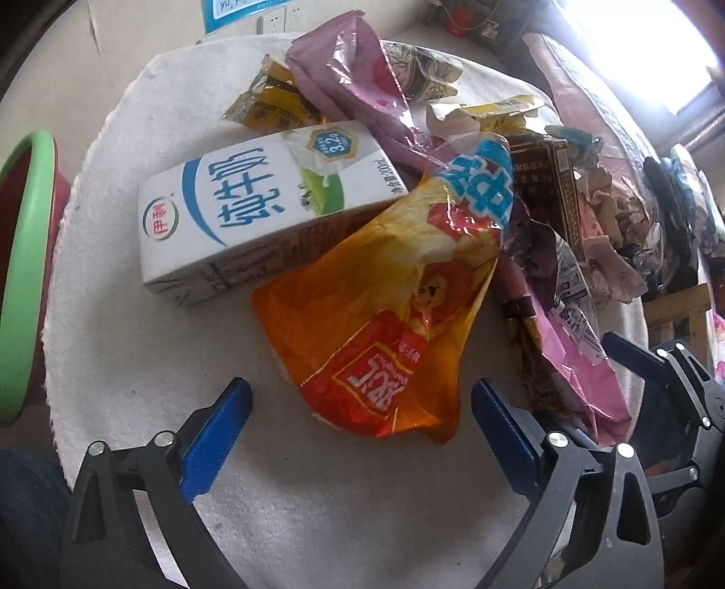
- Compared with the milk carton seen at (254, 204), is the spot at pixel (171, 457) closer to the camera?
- yes
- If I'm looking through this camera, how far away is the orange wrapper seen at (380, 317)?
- From where the picture was taken, the orange wrapper seen at (380, 317) is about 9.9 cm away.
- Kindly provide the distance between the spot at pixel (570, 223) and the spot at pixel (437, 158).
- distance from the spot at pixel (570, 223) to the spot at pixel (437, 158) is roughly 8.5 cm
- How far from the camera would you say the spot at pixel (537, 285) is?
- Relative to the camera, the spot at pixel (537, 285) sits at a depth of 11.7 cm.
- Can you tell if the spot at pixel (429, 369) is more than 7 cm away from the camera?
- yes
